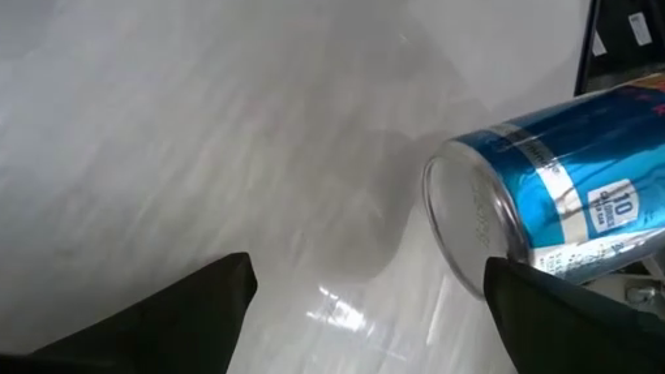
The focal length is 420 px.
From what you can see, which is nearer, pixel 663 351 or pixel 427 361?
pixel 663 351

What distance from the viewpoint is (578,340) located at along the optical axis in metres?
0.074

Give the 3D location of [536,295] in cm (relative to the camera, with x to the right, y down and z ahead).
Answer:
(4.1, 2.2, 8.5)

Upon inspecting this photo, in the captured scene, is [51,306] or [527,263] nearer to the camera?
[51,306]

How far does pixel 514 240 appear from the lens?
10.6 cm

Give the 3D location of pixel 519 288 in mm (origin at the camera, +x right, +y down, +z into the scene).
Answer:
(41, 22, 92)

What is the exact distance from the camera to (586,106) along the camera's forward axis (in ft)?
0.393

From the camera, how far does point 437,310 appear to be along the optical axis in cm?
15.8

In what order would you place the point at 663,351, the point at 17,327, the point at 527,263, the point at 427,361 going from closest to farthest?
the point at 663,351 < the point at 17,327 < the point at 527,263 < the point at 427,361

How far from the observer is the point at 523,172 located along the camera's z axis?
0.354ft

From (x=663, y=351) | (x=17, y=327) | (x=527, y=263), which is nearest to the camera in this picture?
(x=663, y=351)

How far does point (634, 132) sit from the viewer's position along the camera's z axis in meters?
0.111

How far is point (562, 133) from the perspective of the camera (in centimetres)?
11.3

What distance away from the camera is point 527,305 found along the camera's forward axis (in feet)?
0.293

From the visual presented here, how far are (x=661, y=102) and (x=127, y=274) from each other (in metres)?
0.144

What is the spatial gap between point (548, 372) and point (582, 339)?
1.4 cm

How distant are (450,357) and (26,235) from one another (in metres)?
0.142

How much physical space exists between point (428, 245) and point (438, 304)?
0.89 inches

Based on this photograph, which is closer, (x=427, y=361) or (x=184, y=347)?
(x=184, y=347)

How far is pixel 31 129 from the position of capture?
0.084 meters

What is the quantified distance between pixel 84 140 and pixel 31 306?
0.035 metres

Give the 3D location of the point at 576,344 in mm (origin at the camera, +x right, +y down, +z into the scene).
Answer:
(44, 28, 74)
